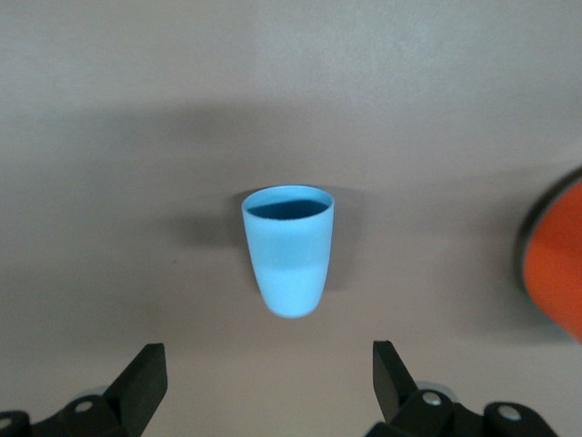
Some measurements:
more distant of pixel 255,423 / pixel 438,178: Pixel 255,423.
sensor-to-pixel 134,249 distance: 350 millimetres.
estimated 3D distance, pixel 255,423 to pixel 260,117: 371 millimetres.
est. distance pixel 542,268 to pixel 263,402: 336 millimetres.
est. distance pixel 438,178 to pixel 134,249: 301 millimetres.
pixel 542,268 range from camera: 311 millimetres.
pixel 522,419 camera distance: 91 millimetres.
